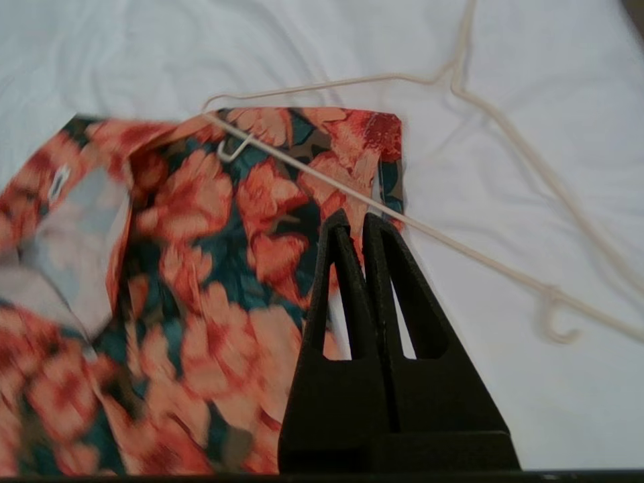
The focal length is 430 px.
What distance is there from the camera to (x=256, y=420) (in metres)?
0.36

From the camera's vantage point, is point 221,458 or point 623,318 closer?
point 623,318

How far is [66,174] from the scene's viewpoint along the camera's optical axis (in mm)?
482

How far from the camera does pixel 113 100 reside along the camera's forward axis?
0.48 metres

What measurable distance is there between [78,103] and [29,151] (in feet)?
0.31

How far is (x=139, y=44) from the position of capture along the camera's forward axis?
0.48 metres

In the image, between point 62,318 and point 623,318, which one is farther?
point 62,318

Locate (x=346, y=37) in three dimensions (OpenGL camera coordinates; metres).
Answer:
(0.021, 0.177, -0.373)

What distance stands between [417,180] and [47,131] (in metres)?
0.46

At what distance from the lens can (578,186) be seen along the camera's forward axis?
29.1cm

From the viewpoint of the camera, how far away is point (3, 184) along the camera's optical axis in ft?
1.80

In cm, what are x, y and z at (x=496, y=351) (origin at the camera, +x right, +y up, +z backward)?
(12.1, -7.7, -29.7)

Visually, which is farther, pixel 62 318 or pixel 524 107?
pixel 62 318

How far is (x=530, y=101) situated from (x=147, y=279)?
14.68 inches

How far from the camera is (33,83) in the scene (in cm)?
55.1

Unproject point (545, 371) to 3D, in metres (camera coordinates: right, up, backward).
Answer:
(0.149, -0.087, -0.283)

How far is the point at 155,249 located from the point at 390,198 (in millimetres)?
241

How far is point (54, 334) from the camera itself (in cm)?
46.7

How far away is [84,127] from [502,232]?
1.421 ft

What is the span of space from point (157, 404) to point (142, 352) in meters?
0.05

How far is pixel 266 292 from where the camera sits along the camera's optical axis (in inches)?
14.41
